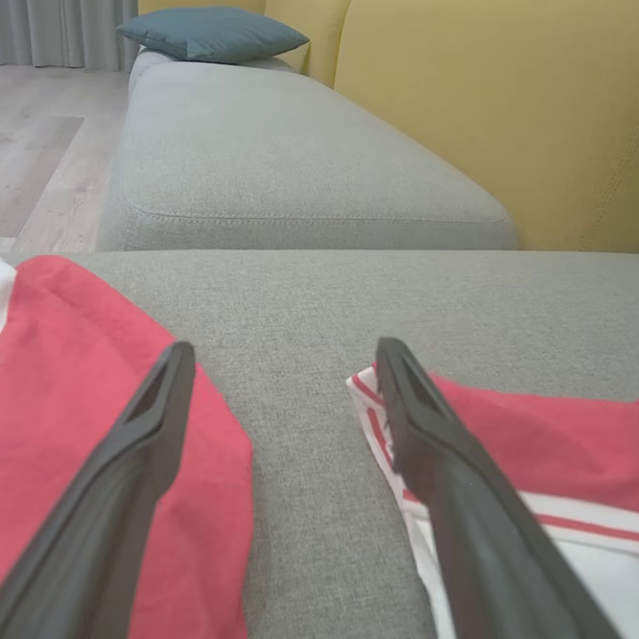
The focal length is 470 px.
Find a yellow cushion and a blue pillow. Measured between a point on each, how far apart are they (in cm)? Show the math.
Yellow cushion: at (608, 76), depth ≈ 55.7 cm
Blue pillow: at (216, 35), depth ≈ 143.3 cm
Offset in the image plane ≈ 83.0 cm
Depth offset = 143.3 − 55.7 = 87.6 cm
Straight-line distance = √(offset in the image plane² + depth offset²) = √(83.0² + 87.6²) = 120.7 cm
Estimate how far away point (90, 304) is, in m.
0.234
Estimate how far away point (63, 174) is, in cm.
149.8
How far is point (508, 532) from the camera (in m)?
0.062
